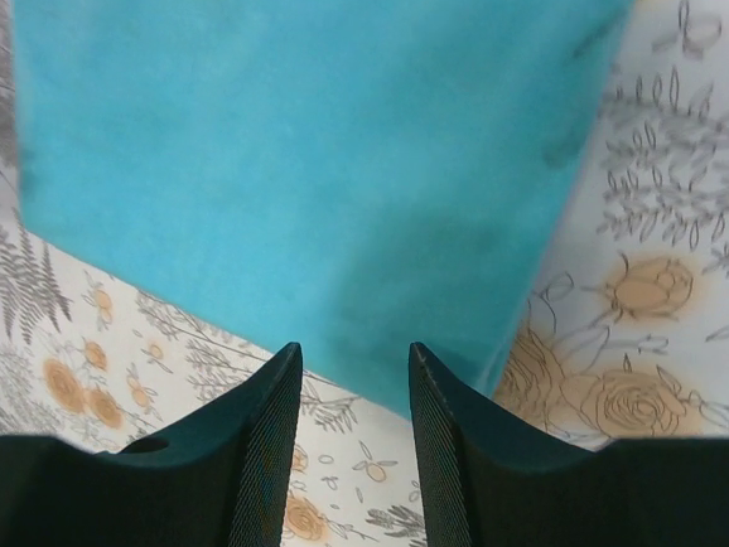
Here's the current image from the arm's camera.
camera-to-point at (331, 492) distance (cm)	23
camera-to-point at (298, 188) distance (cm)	16
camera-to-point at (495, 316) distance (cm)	14
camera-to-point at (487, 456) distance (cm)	6
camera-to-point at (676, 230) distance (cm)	13
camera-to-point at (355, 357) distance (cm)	17
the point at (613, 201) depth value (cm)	14
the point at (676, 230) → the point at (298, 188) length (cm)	11
